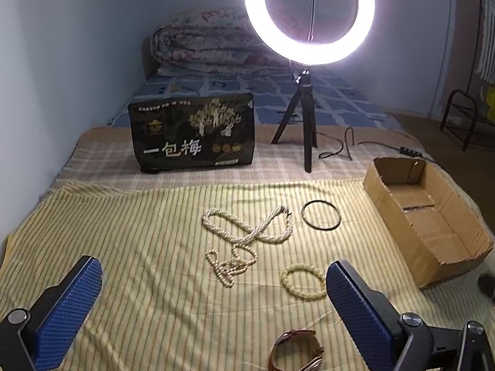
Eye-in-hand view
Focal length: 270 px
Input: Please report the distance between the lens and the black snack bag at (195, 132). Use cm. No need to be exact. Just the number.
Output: 51
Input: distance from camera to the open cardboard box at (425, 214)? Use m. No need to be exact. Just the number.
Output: 0.40
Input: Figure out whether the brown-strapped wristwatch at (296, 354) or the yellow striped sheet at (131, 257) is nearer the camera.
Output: brown-strapped wristwatch
